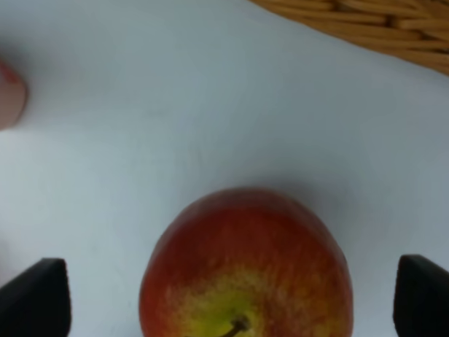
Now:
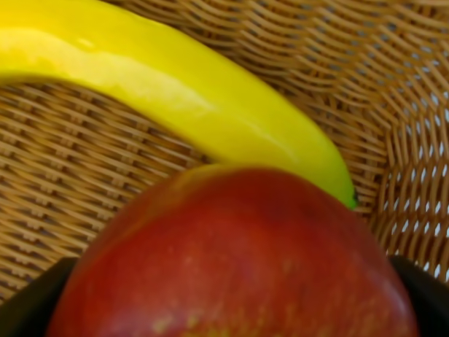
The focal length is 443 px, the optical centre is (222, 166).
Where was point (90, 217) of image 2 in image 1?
out of view
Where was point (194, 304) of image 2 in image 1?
moved
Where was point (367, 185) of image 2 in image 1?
out of view
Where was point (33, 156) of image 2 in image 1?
out of view
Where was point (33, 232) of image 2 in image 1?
out of view
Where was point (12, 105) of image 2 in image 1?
out of view
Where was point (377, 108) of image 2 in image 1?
out of view
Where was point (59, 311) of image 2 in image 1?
on the gripper
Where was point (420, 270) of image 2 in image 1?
on the gripper
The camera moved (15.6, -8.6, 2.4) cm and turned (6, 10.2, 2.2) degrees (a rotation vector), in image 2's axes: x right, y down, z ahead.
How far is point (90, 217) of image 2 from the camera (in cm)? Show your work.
Same point in image 1: out of view, so can't triangulate
Depth ≈ 18.1 cm
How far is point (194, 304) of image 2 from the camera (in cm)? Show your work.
Same point in image 1: it moved, so can't triangulate
Depth ≈ 7.3 cm
